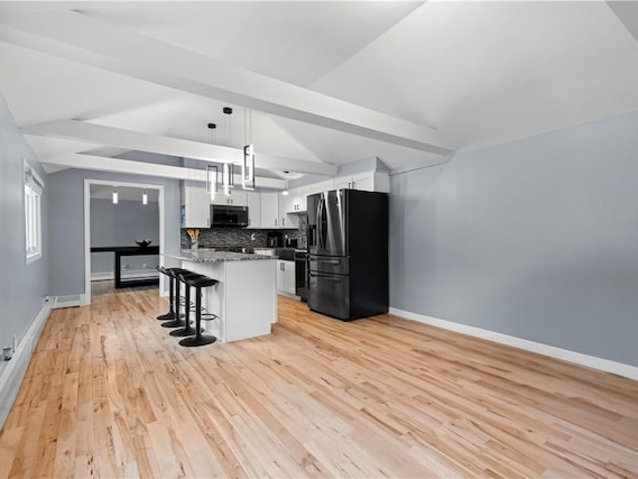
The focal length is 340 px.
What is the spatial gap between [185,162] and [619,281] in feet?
22.0

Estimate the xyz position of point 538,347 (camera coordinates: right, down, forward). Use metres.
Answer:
(2.23, 1.09, 3.39)

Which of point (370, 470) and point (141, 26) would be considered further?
point (141, 26)

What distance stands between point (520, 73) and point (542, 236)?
1.57 m

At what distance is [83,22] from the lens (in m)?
1.82

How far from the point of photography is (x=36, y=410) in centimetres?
228

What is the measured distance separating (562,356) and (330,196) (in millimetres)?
3196

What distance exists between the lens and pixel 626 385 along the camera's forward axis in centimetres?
267

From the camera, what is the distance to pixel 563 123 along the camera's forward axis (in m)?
3.15

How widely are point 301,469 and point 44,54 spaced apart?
9.63ft

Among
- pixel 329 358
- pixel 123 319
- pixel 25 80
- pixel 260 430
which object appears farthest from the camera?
pixel 123 319

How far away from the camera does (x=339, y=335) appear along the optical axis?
13.0 ft

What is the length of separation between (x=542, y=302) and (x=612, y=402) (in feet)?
3.68

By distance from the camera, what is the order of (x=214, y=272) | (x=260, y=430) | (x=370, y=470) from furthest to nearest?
(x=214, y=272)
(x=260, y=430)
(x=370, y=470)

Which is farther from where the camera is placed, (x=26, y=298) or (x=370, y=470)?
(x=26, y=298)

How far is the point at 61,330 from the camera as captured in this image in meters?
4.21

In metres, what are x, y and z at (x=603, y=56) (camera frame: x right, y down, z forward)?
(2.10, -1.34, 2.46)

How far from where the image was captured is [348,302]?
181 inches

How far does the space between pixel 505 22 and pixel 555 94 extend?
0.89 m

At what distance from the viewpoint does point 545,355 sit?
10.9 feet

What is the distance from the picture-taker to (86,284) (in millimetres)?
5770

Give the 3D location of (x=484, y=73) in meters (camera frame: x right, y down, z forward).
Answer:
(1.46, -1.46, 2.94)
